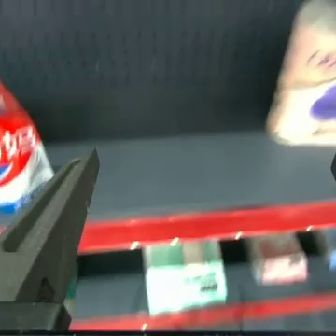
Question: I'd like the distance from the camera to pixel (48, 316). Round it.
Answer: 6 centimeters.

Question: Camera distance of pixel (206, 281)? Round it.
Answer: 69 centimeters.

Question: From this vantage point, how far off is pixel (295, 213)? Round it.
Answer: 39 centimeters.

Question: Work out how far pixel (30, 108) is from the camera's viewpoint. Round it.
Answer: 54 centimeters.

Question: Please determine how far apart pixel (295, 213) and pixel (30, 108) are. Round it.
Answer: 46 centimeters.

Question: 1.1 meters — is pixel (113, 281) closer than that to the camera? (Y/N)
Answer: Y.

